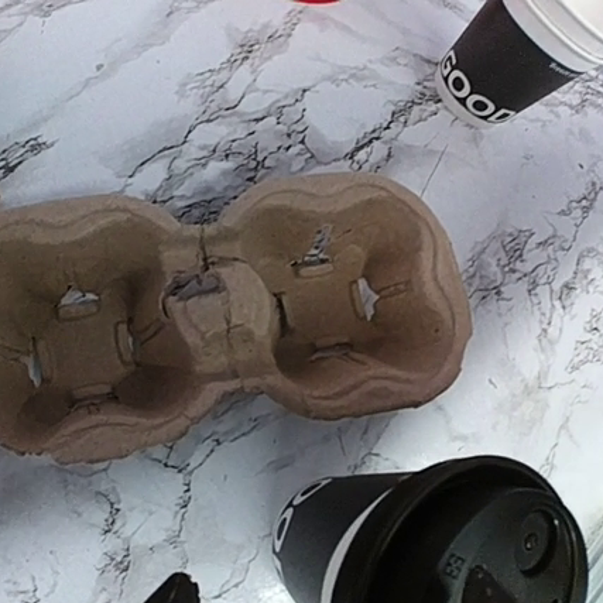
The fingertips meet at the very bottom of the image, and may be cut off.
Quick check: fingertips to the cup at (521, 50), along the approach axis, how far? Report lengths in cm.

Roughly 21.6 cm.

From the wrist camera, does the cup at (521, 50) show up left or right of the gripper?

Right.

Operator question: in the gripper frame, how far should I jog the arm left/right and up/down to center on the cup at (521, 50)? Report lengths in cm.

11.3 cm to the right and 15.1 cm up.

